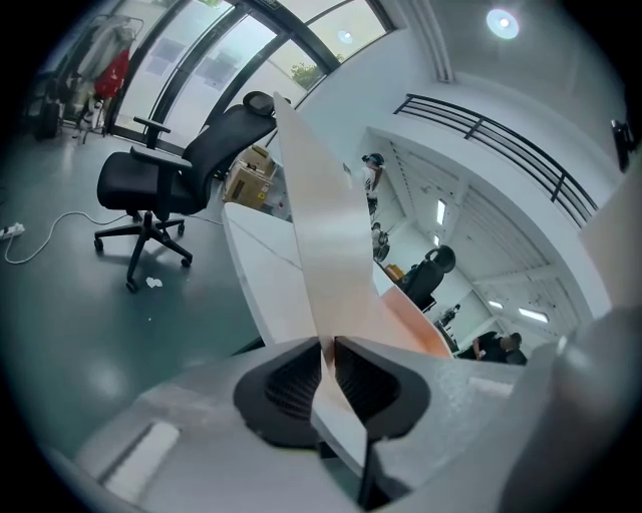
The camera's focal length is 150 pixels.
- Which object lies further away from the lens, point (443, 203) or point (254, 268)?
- point (443, 203)
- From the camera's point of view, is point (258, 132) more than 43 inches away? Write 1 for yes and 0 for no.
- 0
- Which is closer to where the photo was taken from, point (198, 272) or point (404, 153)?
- Point (198, 272) is nearer.
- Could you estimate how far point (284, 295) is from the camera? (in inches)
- Point (284, 295) sits about 6.8 inches away.
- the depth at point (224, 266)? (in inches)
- 38.2 inches or so.
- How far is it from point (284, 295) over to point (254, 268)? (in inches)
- 1.9 inches or so.
